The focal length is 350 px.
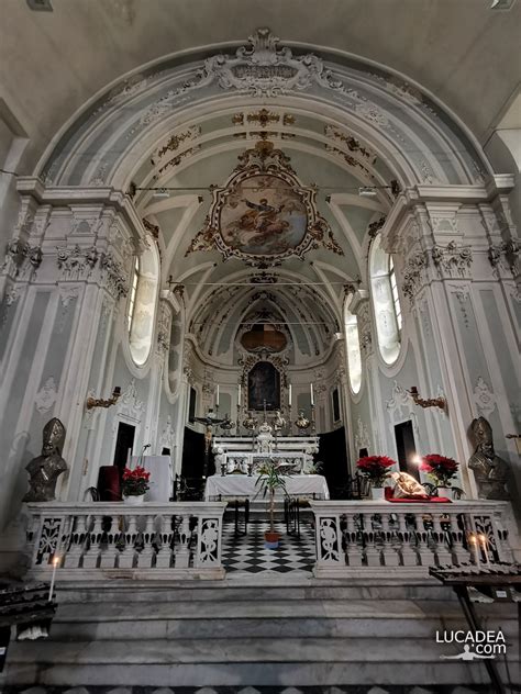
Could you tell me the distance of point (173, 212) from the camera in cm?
1087

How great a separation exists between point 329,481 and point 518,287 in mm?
11016

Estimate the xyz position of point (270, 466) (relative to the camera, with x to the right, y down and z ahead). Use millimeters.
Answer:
(185, 2114, 6180)

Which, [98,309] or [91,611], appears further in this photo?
[98,309]

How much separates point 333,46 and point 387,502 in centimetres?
1032

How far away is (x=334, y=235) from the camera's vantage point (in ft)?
39.2

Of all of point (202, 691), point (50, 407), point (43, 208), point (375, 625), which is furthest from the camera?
point (43, 208)

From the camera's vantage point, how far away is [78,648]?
9.36 ft

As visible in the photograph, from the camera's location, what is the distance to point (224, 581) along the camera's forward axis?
12.0 feet

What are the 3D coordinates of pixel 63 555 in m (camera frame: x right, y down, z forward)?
(-2.18, 2.30, 3.85)

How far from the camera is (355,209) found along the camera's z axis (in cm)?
1065

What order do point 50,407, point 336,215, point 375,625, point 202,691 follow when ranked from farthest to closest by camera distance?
1. point 336,215
2. point 50,407
3. point 375,625
4. point 202,691

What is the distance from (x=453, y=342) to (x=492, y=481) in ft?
7.56

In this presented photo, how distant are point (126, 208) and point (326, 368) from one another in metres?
12.6

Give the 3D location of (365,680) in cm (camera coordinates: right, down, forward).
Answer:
(80, 254, 266)

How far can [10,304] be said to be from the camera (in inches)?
253

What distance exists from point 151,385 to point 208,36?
9.04m

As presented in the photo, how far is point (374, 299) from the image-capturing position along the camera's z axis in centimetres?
1035

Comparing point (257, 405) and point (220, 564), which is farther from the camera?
point (257, 405)

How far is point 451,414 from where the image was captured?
5.77 meters

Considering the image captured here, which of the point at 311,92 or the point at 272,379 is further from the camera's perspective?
the point at 272,379

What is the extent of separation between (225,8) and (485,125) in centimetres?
636

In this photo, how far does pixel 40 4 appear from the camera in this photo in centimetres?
591
